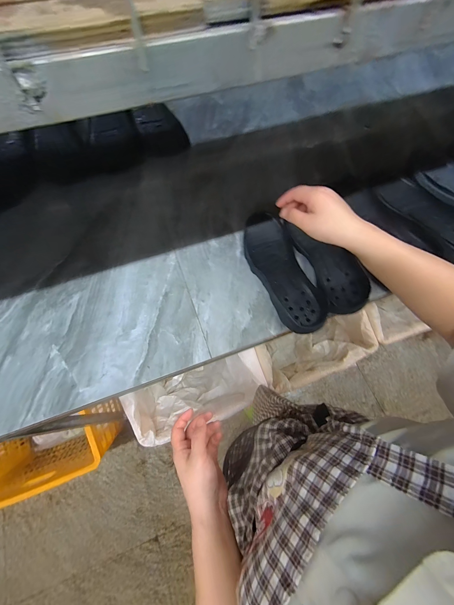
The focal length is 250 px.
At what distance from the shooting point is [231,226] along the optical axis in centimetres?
56.2

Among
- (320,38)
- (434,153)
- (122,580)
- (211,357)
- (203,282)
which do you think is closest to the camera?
(320,38)

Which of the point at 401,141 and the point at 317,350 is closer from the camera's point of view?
the point at 401,141

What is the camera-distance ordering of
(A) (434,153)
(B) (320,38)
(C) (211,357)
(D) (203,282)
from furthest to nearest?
(A) (434,153) > (D) (203,282) > (C) (211,357) > (B) (320,38)

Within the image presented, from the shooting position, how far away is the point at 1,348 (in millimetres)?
447

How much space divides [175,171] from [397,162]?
21.64 inches

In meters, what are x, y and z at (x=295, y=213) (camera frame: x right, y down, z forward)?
(0.101, -0.131, 0.362)

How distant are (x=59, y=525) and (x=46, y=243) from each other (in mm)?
1349

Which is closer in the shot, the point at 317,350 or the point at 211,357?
the point at 211,357

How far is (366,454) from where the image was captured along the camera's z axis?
206mm

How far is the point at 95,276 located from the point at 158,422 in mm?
631

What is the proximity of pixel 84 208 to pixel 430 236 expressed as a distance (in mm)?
714

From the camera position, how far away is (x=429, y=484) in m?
0.17

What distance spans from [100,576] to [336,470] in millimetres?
1470

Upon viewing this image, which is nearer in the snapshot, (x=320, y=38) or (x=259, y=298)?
(x=320, y=38)

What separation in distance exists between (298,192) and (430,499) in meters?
0.36

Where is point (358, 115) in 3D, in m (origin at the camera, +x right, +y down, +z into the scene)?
(0.370, -0.526, 0.693)

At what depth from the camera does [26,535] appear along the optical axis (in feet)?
3.63

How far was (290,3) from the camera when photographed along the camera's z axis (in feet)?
0.48

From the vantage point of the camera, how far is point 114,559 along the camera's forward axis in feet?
3.52

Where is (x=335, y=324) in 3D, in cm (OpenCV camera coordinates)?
(50.8, 10.1, 115.2)

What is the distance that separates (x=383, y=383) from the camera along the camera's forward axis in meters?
1.36

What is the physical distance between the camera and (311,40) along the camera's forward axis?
0.537 feet
